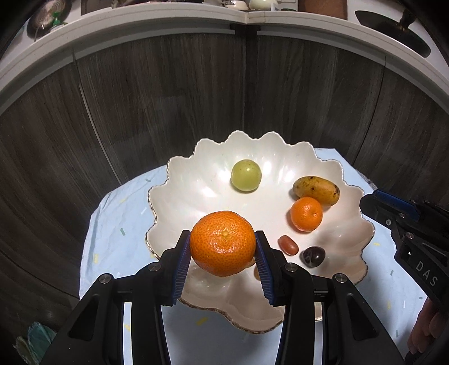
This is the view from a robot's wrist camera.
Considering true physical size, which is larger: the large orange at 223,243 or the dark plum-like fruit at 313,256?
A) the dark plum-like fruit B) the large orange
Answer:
B) the large orange
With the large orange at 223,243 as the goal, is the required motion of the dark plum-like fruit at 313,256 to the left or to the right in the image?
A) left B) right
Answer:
A) left
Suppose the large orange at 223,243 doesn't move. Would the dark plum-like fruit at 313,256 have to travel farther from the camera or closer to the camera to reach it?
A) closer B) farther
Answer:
A) closer
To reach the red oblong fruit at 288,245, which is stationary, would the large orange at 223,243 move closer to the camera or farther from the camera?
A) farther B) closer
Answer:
A) farther
